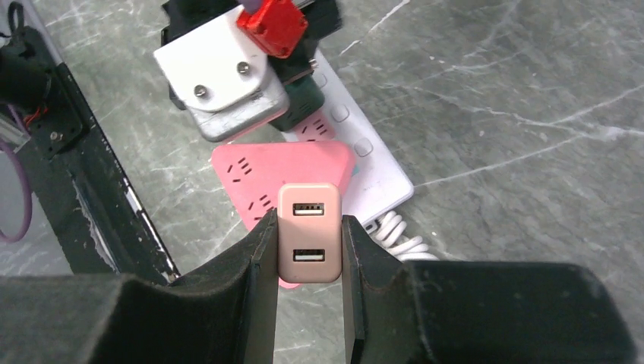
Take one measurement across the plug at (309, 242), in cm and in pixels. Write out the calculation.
Actual size ~ 3.8 cm
Opposite edges: (309, 183), (309, 282)
Size in pixels = 282 - 183 = 99 px
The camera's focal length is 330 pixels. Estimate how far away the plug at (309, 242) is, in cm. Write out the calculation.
Depth = focal length * actual size / size in pixels = 330 * 3.8 / 99 = 12.7 cm
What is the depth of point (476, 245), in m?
0.31
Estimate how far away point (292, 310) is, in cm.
33.8
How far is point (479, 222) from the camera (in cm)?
31.0
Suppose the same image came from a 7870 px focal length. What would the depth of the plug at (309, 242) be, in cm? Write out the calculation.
Depth = focal length * actual size / size in pixels = 7870 * 3.8 / 99 = 302.1 cm
